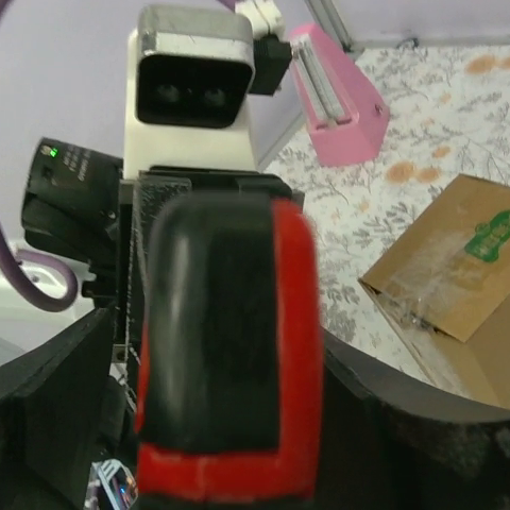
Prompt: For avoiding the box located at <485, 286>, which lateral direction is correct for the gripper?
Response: Left.

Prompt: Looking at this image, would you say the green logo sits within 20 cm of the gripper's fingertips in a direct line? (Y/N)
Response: N.

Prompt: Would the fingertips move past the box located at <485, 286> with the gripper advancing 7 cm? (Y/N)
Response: N.

